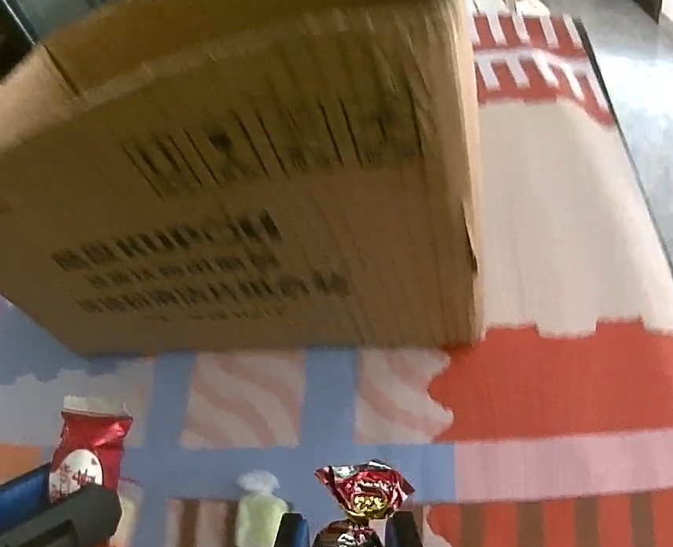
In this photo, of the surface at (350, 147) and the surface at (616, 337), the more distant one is the surface at (616, 337).
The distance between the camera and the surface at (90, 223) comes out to 15.7 cm.
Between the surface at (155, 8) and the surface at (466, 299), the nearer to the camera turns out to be the surface at (466, 299).
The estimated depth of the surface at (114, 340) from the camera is 23.7 cm.
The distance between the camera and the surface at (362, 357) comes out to 21.6 cm.
